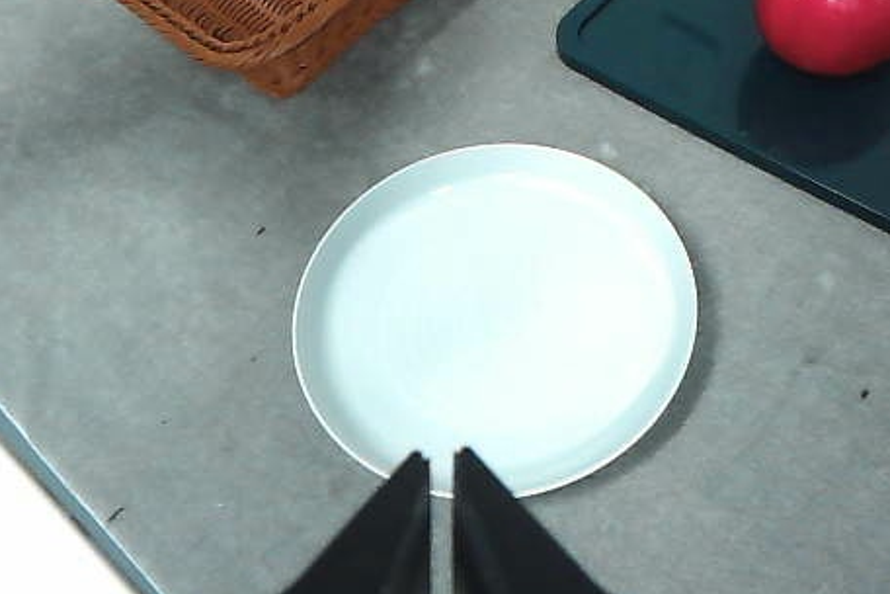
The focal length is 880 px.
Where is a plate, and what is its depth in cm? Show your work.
Pixel: (496, 303)
Endpoints: (293, 320), (695, 320)
Span in pixels = 695 − 293 = 402 px
Physical span ≈ 18.4 cm
Depth = focal length × physical span / span in pixels = 880 × 18.4 / 402 = 40.3 cm
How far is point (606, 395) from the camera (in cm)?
38.4
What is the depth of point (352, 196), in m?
0.475
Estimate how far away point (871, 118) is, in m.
0.434
